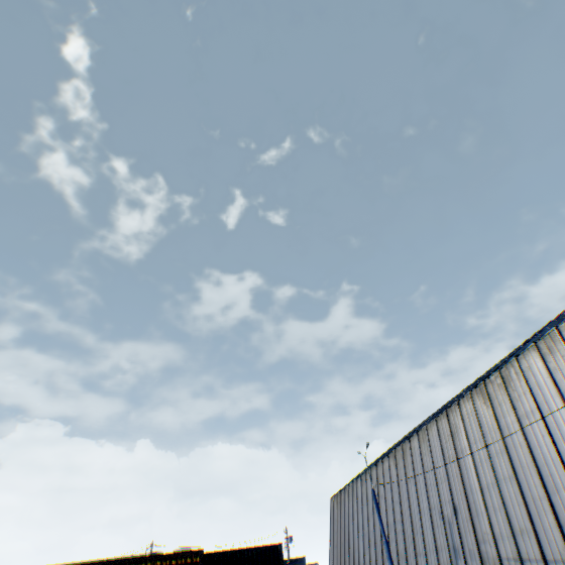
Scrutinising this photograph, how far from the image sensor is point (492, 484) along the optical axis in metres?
17.4

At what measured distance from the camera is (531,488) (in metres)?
15.2

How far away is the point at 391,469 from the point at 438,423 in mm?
8494

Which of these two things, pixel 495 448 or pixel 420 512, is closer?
pixel 495 448

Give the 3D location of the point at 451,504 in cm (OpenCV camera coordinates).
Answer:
(1075, 1402, 2032)

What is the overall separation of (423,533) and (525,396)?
1329 centimetres

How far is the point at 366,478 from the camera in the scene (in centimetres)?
3365

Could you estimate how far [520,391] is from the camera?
16904mm

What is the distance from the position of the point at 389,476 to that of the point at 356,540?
9.98 metres

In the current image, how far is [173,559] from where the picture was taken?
20538mm

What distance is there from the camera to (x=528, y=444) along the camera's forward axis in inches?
622

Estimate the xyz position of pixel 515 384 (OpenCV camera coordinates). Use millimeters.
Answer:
(12737, 5571, 17320)

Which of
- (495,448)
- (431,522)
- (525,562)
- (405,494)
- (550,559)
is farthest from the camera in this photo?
(405,494)

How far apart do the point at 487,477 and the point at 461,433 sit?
3095 millimetres

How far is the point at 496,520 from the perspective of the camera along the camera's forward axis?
1673 cm

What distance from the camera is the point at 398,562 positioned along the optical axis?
2468 centimetres

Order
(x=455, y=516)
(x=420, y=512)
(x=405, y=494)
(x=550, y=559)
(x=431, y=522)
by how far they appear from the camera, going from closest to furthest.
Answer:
(x=550, y=559), (x=455, y=516), (x=431, y=522), (x=420, y=512), (x=405, y=494)

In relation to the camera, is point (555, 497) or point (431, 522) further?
point (431, 522)

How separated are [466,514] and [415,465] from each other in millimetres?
6429

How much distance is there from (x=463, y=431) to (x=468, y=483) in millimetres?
2877

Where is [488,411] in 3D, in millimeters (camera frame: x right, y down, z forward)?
(12235, 7571, 18811)

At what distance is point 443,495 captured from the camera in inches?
837

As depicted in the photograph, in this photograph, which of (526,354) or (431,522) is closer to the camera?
(526,354)
